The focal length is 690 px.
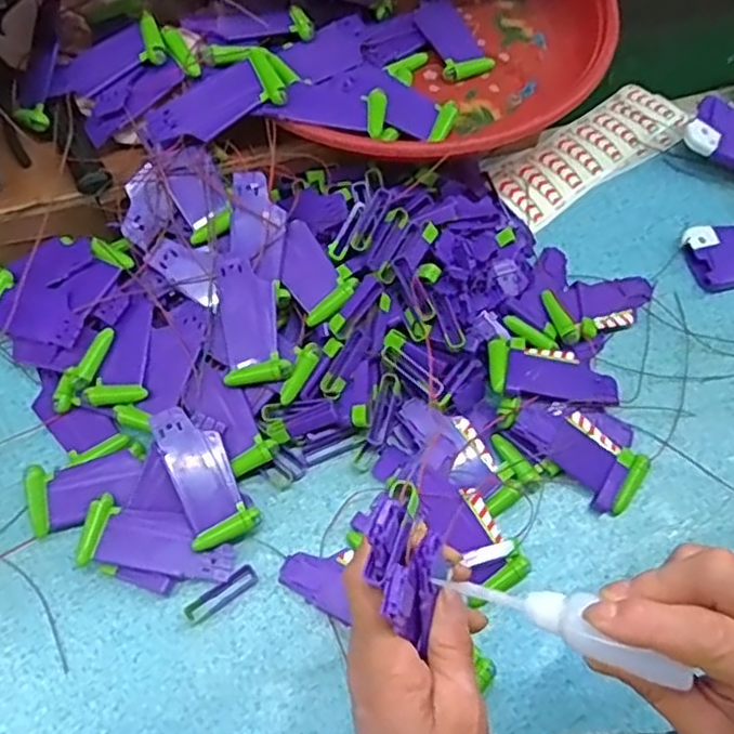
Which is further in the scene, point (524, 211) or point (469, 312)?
point (524, 211)

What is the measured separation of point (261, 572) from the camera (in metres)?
0.42

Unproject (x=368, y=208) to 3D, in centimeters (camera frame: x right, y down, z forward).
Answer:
(0.1, -10.9, 47.3)

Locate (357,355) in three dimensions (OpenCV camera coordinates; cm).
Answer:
(-0.6, -0.7, 45.2)

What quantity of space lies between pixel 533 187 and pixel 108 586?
41.9cm

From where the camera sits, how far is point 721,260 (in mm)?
521

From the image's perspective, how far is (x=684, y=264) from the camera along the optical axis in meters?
0.53

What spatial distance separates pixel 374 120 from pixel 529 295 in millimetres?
163

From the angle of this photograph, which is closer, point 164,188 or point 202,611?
point 202,611

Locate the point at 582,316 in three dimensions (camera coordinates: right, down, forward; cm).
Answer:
(15.3, -3.6, 48.7)

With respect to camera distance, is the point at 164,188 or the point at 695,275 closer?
the point at 164,188

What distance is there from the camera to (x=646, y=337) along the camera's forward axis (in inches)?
19.72

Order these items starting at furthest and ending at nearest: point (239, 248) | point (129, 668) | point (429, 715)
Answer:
point (239, 248) > point (129, 668) > point (429, 715)

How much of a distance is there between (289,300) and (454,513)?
176 mm

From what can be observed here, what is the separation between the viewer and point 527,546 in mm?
436

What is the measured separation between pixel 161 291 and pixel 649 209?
1.263 feet

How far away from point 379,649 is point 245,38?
1.333ft

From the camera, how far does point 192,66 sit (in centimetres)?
46.1

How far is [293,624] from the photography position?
41.0 cm

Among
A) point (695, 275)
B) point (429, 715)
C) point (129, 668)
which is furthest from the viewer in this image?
point (695, 275)

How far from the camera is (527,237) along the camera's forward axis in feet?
1.72

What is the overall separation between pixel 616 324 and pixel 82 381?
0.37 metres

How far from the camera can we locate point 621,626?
0.25m
